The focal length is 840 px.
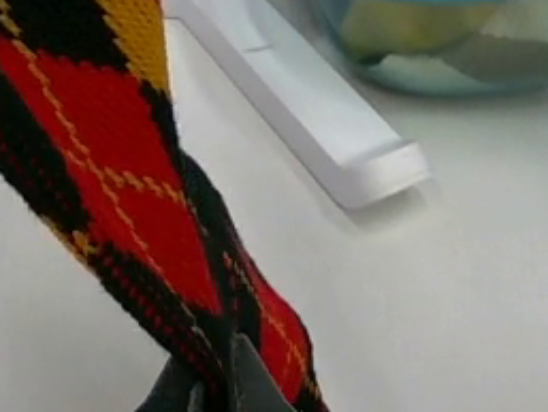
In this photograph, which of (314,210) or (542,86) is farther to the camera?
(542,86)

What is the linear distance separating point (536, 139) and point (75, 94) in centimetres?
25.6

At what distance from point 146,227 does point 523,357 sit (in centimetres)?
18.5

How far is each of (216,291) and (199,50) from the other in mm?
263

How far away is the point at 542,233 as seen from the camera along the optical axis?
1.015ft

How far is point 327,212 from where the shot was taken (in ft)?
1.044

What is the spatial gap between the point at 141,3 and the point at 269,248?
0.180 metres

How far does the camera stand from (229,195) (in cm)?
32.5

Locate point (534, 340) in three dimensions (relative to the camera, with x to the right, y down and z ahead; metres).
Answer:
(0.086, 0.045, 0.279)

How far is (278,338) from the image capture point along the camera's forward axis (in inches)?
6.32

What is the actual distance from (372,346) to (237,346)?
149mm

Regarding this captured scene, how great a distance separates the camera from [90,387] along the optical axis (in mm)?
268

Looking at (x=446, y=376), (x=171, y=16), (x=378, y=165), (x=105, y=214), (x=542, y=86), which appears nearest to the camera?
(x=105, y=214)

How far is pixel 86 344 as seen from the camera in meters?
0.279

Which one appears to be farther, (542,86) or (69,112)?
(542,86)

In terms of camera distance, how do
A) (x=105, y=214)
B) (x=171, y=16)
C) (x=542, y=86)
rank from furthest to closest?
(x=171, y=16) > (x=542, y=86) > (x=105, y=214)

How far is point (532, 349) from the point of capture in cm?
27.7

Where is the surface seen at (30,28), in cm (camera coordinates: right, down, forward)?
(-3.6, -2.6, 12.3)

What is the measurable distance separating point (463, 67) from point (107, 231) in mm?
241

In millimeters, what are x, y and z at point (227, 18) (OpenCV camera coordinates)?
(-21, -81, 368)

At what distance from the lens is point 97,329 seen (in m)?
0.284

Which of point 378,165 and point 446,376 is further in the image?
point 378,165

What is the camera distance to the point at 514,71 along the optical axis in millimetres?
332
